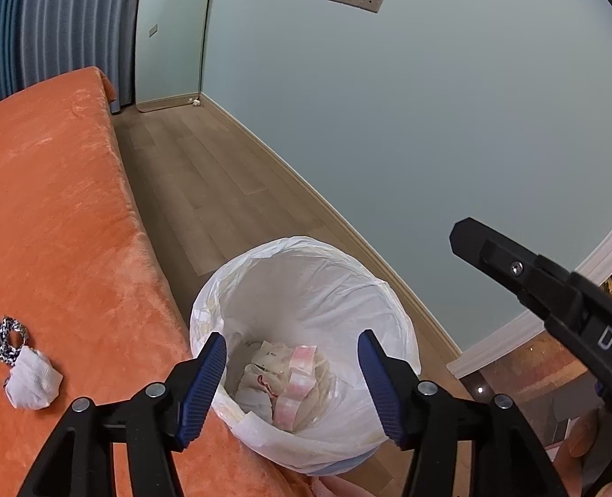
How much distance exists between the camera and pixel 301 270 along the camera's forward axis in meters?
0.371

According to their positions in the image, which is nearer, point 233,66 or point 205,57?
point 233,66

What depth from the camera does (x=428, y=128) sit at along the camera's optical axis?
737 mm

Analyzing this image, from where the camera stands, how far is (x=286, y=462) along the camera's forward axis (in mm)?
176

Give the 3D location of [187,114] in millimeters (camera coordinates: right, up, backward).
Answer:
(-778, 909, -1564)

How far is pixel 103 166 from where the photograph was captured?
395mm

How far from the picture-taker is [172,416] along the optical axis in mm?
63

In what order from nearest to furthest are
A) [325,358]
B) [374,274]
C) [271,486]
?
[271,486] < [325,358] < [374,274]

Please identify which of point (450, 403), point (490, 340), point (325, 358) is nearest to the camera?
point (450, 403)

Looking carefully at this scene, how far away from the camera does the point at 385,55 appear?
72.5 centimetres

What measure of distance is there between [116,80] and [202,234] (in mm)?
1370

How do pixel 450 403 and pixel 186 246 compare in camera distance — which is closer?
pixel 450 403

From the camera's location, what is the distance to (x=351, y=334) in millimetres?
399

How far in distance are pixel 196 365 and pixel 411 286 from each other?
3.334ft

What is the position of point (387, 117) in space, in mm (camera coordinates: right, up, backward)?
(278, 442, -828)

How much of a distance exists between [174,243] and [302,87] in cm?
82.4

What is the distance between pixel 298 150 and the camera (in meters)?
1.209

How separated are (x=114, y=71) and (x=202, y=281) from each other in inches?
61.31

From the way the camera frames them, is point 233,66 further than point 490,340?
Yes

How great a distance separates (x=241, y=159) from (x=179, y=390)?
4.600ft

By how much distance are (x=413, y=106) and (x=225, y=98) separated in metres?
1.239

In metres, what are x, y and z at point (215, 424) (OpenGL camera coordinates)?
(-0.084, -0.166, -0.211)

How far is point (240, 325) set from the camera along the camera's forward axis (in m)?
0.358
